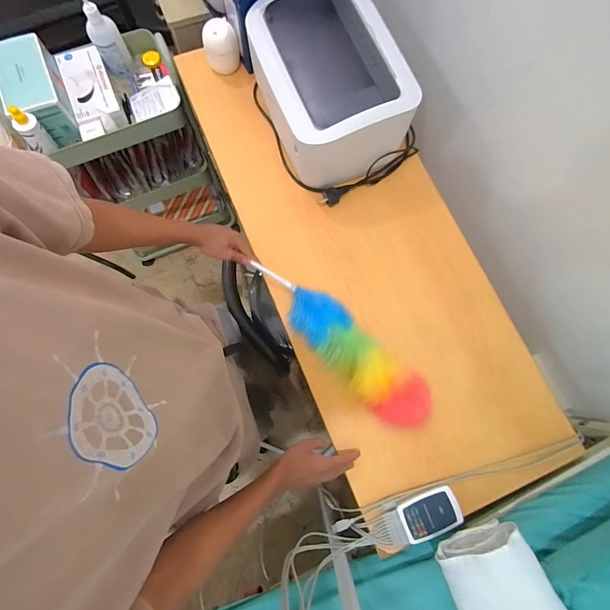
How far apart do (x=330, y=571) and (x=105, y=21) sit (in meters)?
1.29

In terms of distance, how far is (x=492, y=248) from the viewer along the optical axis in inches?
38.61

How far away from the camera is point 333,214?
29.46 inches

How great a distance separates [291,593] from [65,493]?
60.0 cm

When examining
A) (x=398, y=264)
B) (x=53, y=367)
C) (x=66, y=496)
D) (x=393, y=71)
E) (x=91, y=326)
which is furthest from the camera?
(x=398, y=264)

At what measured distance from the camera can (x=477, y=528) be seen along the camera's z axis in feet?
1.81

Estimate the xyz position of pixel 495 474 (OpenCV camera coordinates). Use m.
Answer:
(0.354, 0.315, 0.634)

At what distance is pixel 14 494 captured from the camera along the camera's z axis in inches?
7.16

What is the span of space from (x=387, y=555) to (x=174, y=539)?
388mm

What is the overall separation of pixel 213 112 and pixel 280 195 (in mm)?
266

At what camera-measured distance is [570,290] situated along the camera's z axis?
837mm

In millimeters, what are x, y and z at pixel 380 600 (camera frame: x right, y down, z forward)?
(121, 474, 548)

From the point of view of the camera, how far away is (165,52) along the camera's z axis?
849 millimetres

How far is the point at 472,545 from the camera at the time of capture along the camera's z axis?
1.702 ft

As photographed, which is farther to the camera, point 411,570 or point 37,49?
point 37,49

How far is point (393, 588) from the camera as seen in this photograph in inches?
21.91

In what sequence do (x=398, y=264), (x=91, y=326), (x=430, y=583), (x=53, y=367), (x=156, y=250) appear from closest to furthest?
(x=53, y=367) → (x=91, y=326) → (x=430, y=583) → (x=398, y=264) → (x=156, y=250)

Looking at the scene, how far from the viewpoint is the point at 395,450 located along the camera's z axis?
639mm

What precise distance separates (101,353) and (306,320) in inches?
16.98

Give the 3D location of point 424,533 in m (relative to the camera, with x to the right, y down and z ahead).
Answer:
(0.207, 0.396, 0.590)

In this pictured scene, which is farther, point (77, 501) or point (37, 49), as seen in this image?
point (37, 49)

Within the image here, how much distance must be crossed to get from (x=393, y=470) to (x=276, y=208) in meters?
0.57

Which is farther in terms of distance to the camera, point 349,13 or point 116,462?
point 349,13
